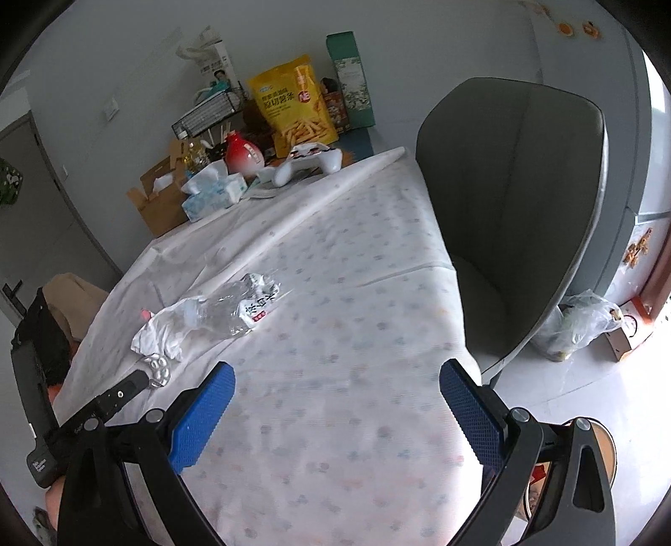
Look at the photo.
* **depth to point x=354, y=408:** 16.3 cm
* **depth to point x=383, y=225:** 31.3 cm
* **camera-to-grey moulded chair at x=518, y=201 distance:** 39.2 cm
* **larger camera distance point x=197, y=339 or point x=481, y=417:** point x=197, y=339
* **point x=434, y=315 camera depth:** 20.0 cm
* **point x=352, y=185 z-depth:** 40.4 cm
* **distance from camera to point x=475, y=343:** 45.0 cm
